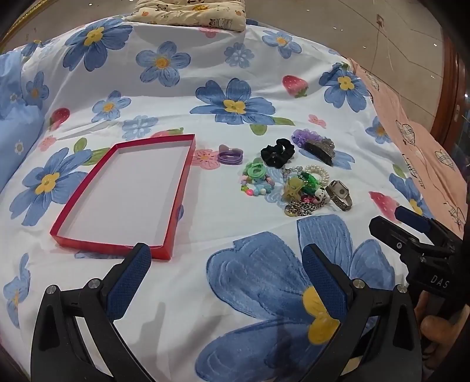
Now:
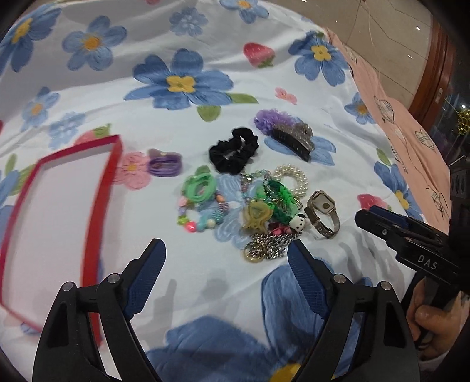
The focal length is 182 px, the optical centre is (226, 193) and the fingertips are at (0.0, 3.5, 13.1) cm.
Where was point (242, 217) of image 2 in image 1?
[283, 190]
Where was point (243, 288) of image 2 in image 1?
[285, 223]
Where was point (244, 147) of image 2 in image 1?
[285, 151]
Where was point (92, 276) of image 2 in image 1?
[177, 214]
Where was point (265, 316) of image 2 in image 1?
[300, 237]
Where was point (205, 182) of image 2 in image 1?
[259, 169]
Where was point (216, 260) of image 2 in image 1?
[266, 211]
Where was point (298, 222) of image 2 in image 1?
[320, 192]
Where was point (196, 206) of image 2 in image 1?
[253, 182]
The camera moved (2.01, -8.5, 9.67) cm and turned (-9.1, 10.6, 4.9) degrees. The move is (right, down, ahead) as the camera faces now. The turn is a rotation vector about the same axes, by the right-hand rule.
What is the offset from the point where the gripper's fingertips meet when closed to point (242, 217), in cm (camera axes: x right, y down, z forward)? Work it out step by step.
Same point in image 1: (283, 190)
Lens distortion: small
Without the rotation = (283, 190) rotated by (9.1, -10.6, -4.9) degrees = (247, 158)
Parallax in y = 158 - 217 = -59 px
Pixels from centre = 158 - 193 = -35 px
Depth = (focal length * move down - pixels from centre * move ahead) / parallax = (182 * (-8.5) - (-35) * 9.67) / (-59) = (-1547 - (-338.45)) / (-59) = -1208.55 / (-59) = 20.5 cm
Right of the camera = (x - centre x) * depth / focal length = (242 - 226) * 20.5 / 182 = 1.8 cm
Down from the camera = (y - centre y) * depth / focal length = (217 - 193) * 20.5 / 182 = 2.7 cm
From the fingertips = (right, down, depth) - fingertips = (1.8, 2.7, 20.5) - (0.0, 3.5, 13.1) = (1.8, -0.8, 7.4) cm
Between the fingers? no
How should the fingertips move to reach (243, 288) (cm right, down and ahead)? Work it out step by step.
Same point in image 1: (285, 223)
Lens distortion: too large to triangulate
Depth by eye: about 14.2 cm
Right of the camera: about 1.5 cm
Down from the camera: about 8.3 cm
From the fingertips = (right, down, depth) - fingertips = (1.5, 8.3, 14.2) - (0.0, 3.5, 13.1) = (1.5, 4.8, 1.1) cm
Between the fingers? no
